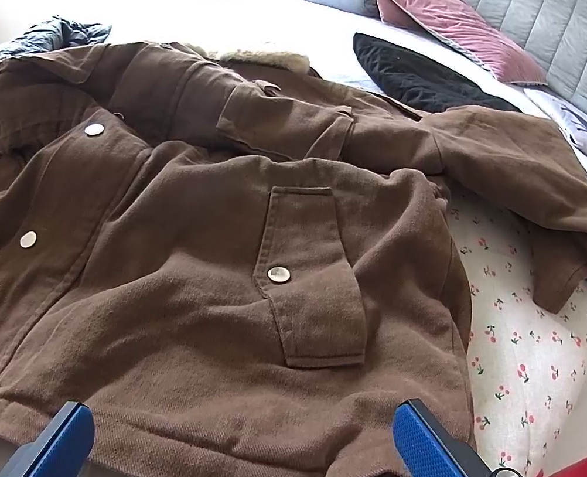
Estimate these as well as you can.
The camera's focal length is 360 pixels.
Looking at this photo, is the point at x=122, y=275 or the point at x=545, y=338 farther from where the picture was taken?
the point at x=545, y=338
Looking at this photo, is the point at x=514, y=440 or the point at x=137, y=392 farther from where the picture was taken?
the point at x=514, y=440
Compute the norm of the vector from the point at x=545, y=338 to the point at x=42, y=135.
about 51.1 centimeters
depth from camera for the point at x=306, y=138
about 32.5 centimeters
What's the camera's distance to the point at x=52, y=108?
about 28.2 centimeters
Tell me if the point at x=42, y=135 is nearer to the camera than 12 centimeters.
no
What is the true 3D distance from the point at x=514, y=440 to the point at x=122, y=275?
about 28.8 centimeters
